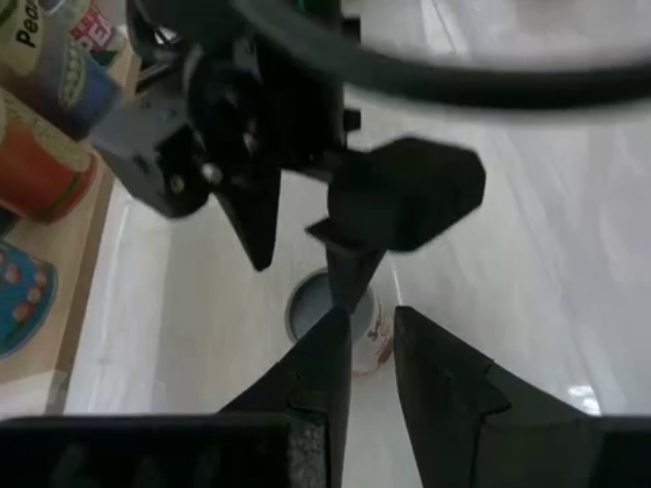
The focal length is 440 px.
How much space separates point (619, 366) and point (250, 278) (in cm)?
28.9

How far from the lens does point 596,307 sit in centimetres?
27.6

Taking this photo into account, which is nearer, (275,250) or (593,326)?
(593,326)

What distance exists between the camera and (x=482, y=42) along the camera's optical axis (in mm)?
430

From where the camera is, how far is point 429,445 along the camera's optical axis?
3.09 inches

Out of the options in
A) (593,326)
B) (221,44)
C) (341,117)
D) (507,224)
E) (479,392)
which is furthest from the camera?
(507,224)

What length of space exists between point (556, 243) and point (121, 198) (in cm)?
49.1

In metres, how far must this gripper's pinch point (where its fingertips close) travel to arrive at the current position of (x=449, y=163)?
0.07

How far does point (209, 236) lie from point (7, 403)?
0.24m

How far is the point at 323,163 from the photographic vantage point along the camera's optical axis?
186mm

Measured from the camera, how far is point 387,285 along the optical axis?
34.5 centimetres

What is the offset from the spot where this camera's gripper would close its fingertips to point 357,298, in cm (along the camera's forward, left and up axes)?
(11.2, -0.4, -0.8)

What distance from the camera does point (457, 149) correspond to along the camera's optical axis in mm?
163

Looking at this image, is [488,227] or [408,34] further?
[408,34]

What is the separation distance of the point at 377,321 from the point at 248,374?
0.436 ft

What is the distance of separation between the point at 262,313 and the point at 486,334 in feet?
0.61

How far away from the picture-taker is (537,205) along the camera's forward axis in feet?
1.07

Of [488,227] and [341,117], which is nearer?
[341,117]

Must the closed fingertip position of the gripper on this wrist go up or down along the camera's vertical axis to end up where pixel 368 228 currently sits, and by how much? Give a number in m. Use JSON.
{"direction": "up", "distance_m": 0.026}

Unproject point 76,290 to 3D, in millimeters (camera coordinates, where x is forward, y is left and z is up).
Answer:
(267, 151, -29)

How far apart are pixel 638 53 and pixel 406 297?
0.28 meters

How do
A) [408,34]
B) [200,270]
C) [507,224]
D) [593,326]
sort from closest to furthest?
[593,326] < [507,224] < [200,270] < [408,34]

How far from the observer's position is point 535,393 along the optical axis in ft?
0.21

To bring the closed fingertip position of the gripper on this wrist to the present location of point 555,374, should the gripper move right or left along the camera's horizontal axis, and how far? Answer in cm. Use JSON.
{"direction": "right", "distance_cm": 13.1}

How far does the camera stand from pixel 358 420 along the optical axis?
30.3 cm

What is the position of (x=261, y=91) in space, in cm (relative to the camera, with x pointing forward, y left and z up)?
(16.5, 2.4, 5.7)

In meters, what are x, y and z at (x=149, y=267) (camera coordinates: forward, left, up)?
(0.471, 0.187, -0.025)
